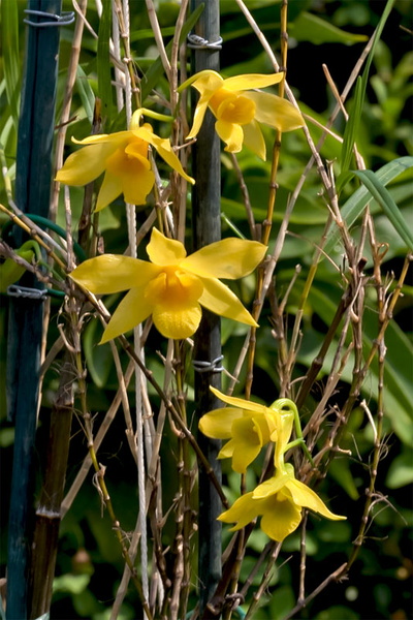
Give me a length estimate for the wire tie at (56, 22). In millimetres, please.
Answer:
16 mm
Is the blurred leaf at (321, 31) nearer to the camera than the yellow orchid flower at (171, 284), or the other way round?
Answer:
The yellow orchid flower
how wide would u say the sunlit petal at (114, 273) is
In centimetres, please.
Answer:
1.0 cm
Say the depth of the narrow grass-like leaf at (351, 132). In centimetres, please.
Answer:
37.7 cm
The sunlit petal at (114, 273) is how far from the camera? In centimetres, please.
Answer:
35.3 cm
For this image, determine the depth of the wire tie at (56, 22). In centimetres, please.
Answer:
40.6 cm
